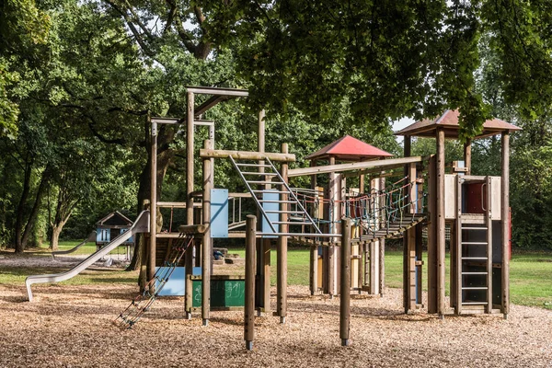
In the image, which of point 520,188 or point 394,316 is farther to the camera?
point 520,188

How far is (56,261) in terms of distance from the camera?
2983 cm

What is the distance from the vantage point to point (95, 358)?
8.47 metres

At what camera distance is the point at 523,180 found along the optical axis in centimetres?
4375

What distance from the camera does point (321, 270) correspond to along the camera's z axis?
17922mm

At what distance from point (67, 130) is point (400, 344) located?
19787 mm

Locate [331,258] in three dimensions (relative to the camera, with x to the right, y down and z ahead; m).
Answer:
(1.30, 1.73, 16.09)

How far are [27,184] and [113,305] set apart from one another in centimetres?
2475

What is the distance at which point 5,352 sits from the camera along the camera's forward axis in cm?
877

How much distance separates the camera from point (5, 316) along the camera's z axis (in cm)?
1207

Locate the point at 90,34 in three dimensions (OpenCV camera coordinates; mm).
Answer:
(-6238, -5030, 23156)

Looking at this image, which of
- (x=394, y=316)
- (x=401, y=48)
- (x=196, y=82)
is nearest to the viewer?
(x=401, y=48)

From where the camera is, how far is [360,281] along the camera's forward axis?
55.8 feet

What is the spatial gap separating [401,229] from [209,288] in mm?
3784

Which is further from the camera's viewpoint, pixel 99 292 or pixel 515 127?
pixel 99 292

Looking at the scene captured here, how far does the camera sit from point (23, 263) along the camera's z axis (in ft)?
92.9

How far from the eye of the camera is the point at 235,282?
1263 cm

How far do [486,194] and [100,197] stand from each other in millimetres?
34661

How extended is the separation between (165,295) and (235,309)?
3335 mm

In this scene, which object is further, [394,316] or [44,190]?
[44,190]

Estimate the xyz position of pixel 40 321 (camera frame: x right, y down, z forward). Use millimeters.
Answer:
(-3994, 2328, 11648)

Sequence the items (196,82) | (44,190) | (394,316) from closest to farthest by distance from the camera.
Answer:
(394,316) < (196,82) < (44,190)

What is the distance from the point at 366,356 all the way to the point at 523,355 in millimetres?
2238
